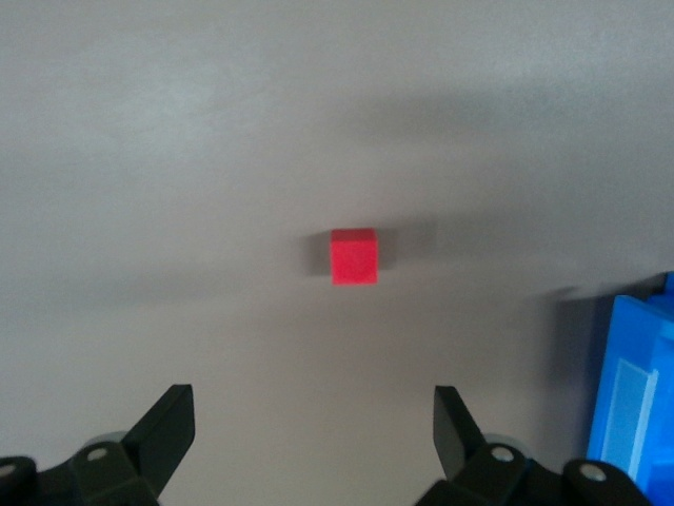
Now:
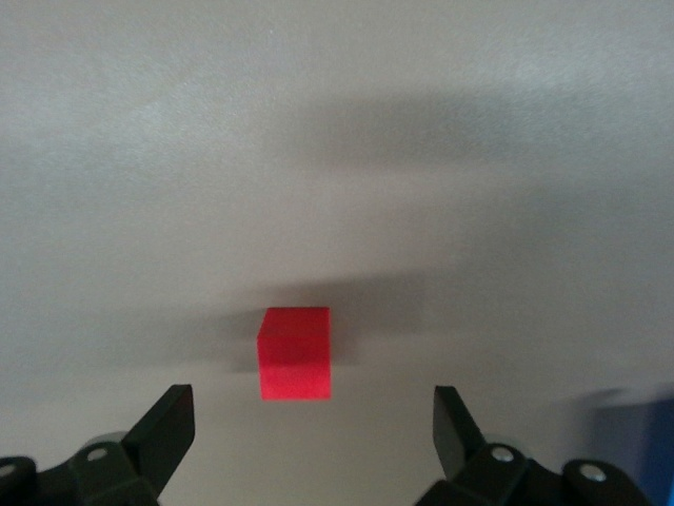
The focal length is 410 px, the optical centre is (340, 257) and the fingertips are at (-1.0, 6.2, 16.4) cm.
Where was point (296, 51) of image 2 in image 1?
[351, 59]
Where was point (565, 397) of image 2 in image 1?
[536, 294]
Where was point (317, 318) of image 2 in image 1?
[367, 235]
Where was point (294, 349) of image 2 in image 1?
[352, 252]
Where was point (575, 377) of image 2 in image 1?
[544, 279]
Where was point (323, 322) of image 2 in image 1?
[372, 236]
